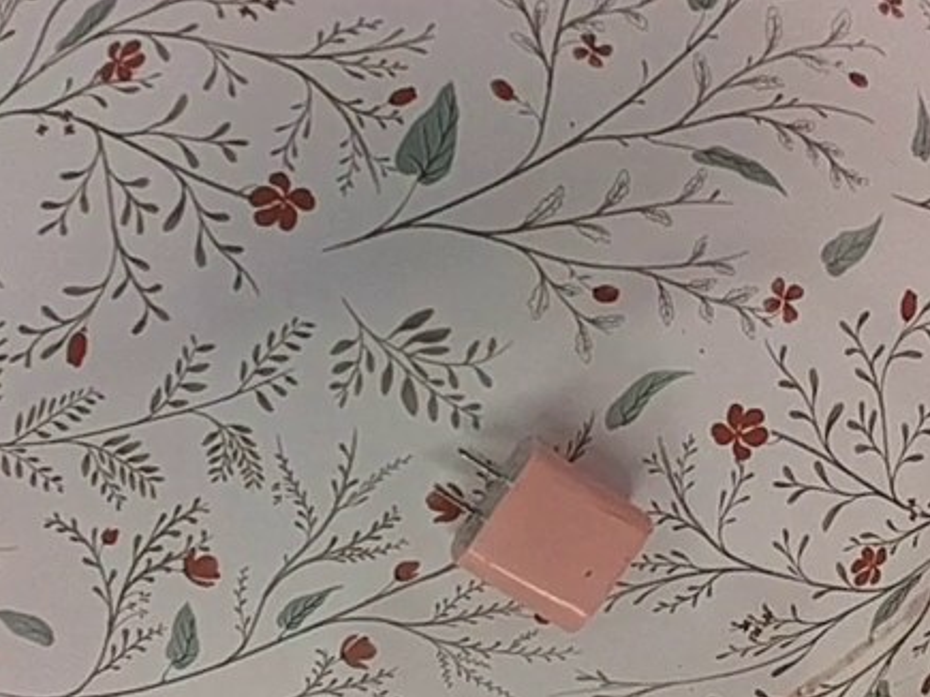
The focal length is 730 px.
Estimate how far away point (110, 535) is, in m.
0.209
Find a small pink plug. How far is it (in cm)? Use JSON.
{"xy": [552, 537], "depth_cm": 19.8}
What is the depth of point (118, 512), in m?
0.209
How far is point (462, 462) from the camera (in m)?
0.221
